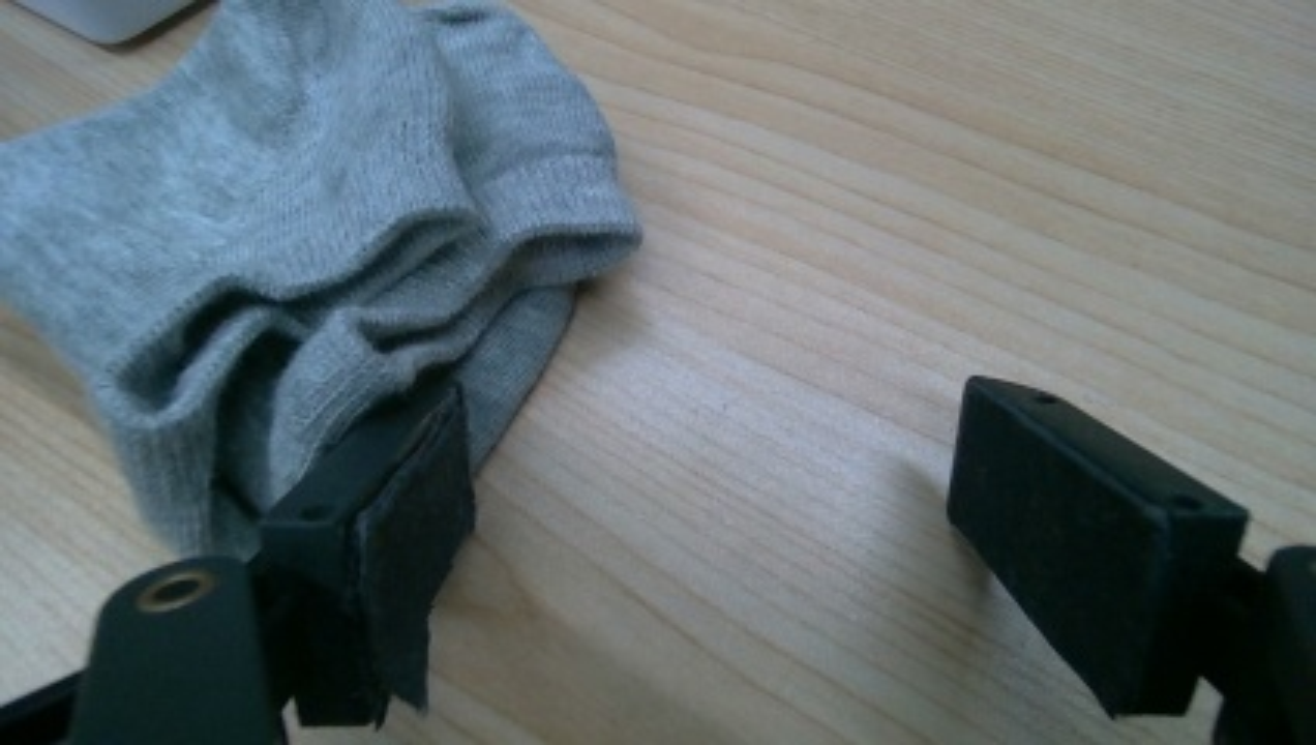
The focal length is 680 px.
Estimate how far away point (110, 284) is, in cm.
10.0
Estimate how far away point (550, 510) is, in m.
0.10
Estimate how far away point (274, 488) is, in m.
0.08
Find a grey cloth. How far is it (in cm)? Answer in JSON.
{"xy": [318, 225], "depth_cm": 9.5}
